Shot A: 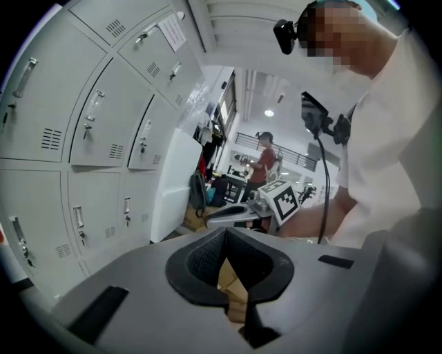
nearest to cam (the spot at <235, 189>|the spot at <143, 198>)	the spot at <143, 198>
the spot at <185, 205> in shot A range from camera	1.21 metres
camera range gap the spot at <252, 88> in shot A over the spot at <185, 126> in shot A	3.02 metres
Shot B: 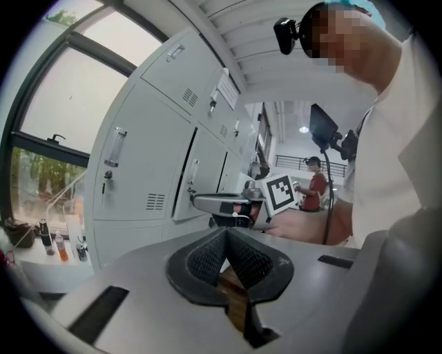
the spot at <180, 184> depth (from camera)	0.43 metres
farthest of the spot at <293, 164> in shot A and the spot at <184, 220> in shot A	the spot at <293, 164> in shot A
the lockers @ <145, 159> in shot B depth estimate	0.29 metres
